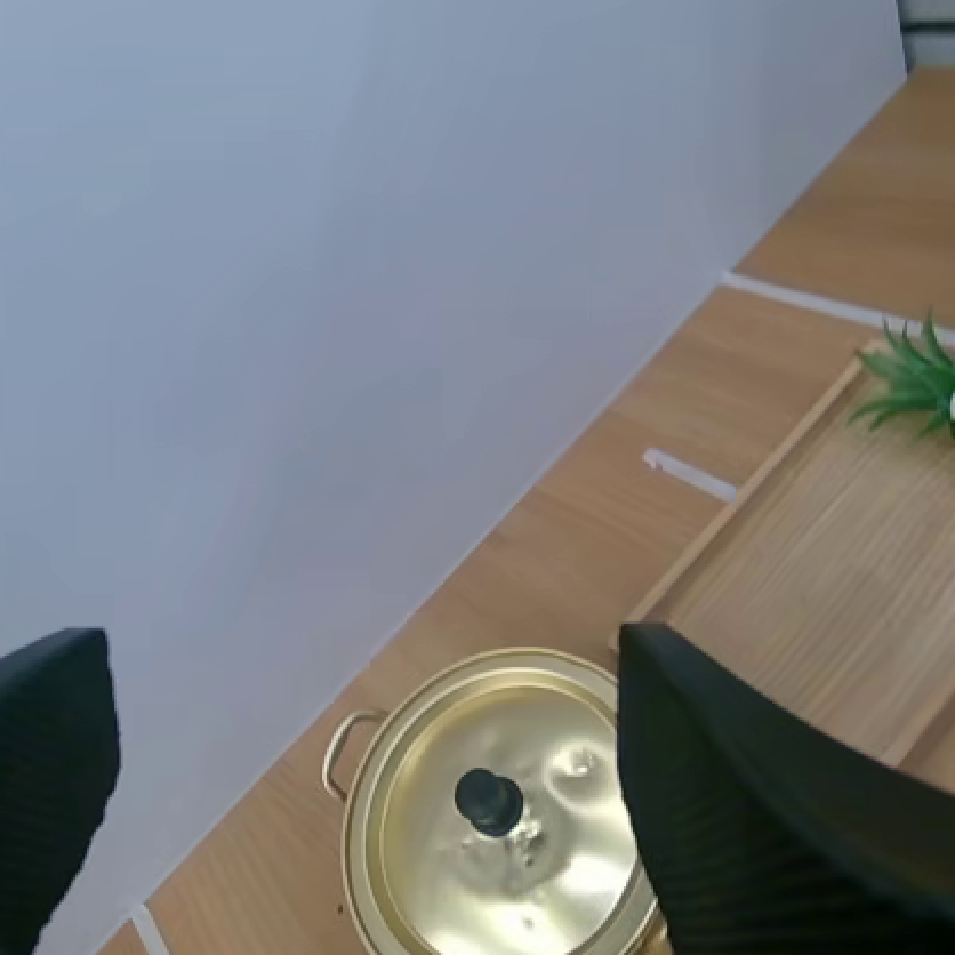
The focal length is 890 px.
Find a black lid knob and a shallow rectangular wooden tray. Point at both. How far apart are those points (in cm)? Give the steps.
Black lid knob: at (492, 800), depth ≈ 40.0 cm
Shallow rectangular wooden tray: at (867, 579), depth ≈ 48.3 cm
Offset across the image ≈ 22.5 cm
Depth offset = 48.3 - 40.0 = 8.3 cm
Total distance = √(offset across the image² + depth offset²) = √(22.5² + 8.3²) = 24.0 cm
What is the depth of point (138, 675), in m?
0.509
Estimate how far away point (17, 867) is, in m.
0.092
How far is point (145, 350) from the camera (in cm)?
43.9
